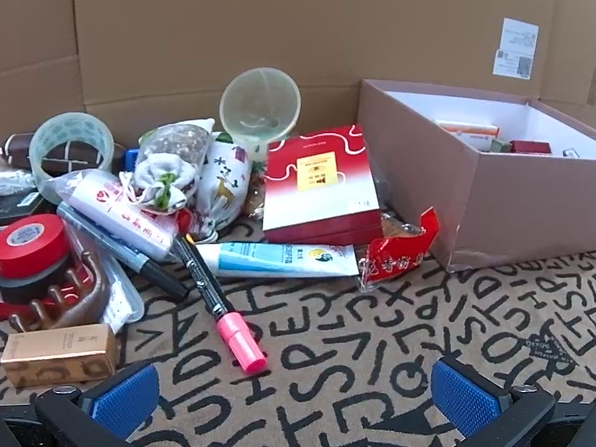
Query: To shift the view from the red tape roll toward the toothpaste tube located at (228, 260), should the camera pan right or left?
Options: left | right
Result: right
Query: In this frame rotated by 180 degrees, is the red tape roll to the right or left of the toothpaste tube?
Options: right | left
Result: right
